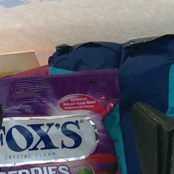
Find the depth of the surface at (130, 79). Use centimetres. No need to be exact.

17 centimetres

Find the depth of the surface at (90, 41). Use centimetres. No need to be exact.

18 centimetres

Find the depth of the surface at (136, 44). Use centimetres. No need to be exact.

17 centimetres

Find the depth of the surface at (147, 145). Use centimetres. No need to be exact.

12 centimetres

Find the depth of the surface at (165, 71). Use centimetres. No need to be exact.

16 centimetres

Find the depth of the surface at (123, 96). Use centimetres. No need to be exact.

17 centimetres

